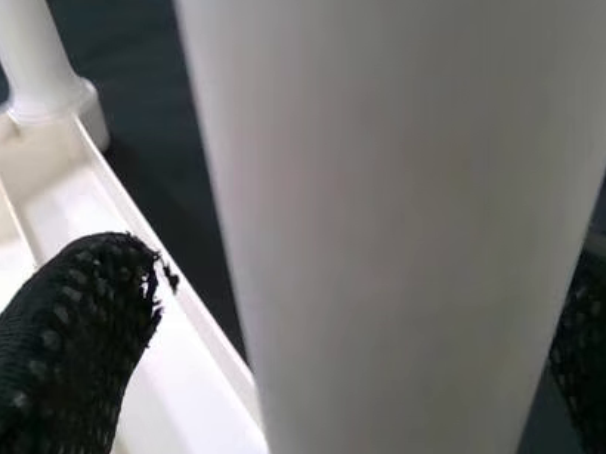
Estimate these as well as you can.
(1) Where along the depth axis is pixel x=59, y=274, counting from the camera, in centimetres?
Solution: Pixel x=59, y=274 has a depth from the camera of 8cm.
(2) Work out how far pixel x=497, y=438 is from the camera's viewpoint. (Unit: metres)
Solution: Seen from the camera, pixel x=497, y=438 lies at a depth of 0.07m.
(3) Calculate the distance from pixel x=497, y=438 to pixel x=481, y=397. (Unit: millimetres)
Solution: Measured point to point, pixel x=497, y=438 and pixel x=481, y=397 are 11mm apart.
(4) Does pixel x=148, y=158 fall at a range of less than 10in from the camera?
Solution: No.
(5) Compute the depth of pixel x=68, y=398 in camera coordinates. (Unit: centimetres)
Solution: From where the picture was taken, pixel x=68, y=398 is about 6cm away.
